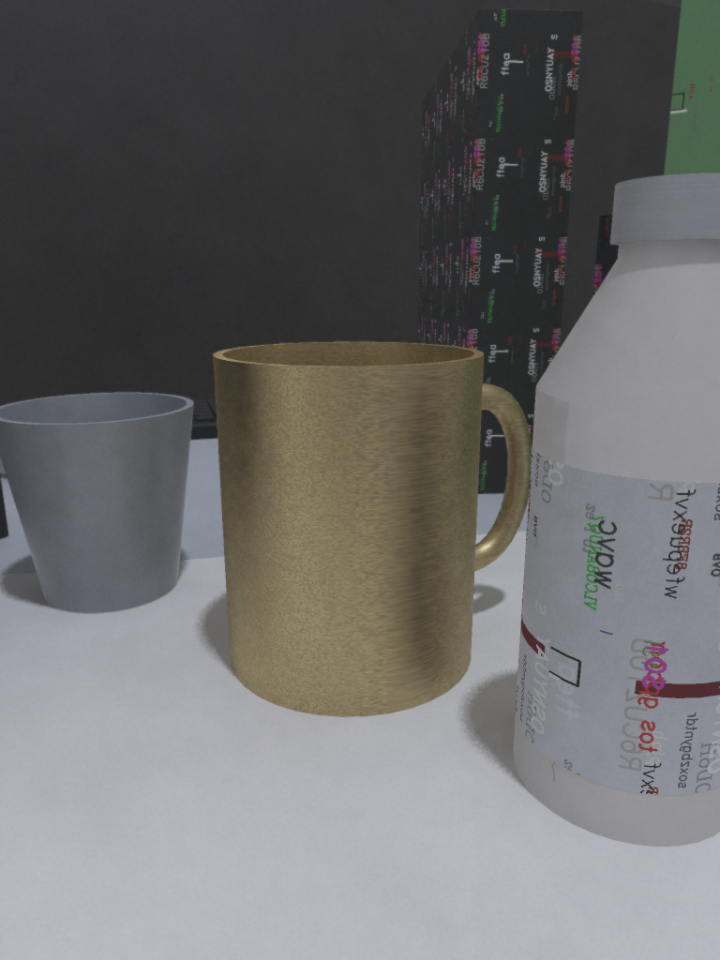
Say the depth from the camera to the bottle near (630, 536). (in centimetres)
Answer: 15.8 cm, roughly.
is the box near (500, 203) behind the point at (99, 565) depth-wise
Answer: yes
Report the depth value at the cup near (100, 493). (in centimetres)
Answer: Close to 28.1 cm.
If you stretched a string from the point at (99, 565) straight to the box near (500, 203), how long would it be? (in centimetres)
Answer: It's about 30.3 cm.
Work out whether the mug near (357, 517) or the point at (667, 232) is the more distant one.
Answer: The more distant is the mug near (357, 517).
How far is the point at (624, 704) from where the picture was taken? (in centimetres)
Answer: About 16.8 cm.
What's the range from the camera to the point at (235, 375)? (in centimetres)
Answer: 21.5 cm, roughly.
